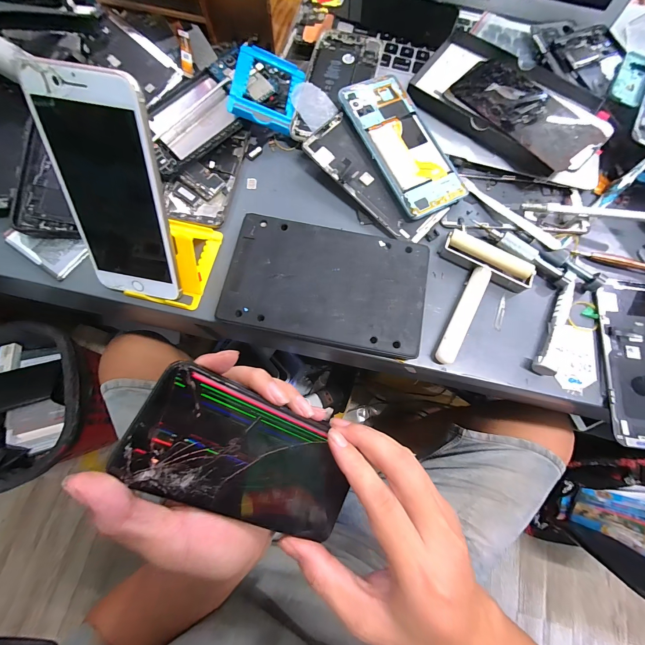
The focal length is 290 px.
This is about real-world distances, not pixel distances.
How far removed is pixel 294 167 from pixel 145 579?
1.374ft

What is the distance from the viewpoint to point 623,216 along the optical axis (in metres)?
0.29

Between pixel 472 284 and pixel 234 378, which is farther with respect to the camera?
pixel 472 284

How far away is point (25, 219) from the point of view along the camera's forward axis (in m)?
0.26

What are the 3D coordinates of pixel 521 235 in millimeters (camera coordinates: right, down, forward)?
(193, -84, 282)

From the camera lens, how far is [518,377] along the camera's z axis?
25.9 centimetres

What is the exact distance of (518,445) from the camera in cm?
44.2

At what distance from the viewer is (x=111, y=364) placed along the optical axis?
0.45 metres

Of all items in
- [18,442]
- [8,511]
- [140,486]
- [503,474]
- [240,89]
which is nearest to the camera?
[140,486]

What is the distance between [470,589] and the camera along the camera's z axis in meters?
0.18

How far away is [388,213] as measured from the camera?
28.9cm

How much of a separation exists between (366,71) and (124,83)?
0.27 metres

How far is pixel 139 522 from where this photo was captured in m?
0.16

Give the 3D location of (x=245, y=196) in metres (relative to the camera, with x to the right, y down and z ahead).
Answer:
(-0.079, -0.129, 0.298)

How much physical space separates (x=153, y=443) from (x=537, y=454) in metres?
0.52

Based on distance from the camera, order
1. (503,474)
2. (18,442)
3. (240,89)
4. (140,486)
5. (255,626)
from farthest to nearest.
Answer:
(18,442), (503,474), (240,89), (255,626), (140,486)

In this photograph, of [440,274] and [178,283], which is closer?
[178,283]

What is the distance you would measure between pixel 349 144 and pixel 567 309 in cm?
26.0

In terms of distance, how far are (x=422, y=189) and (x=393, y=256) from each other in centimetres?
8.0

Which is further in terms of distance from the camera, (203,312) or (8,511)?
(8,511)

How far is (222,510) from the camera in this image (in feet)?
0.59

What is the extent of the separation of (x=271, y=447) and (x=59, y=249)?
0.885 feet

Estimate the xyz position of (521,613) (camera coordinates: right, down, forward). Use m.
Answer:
(0.540, 0.789, 0.788)
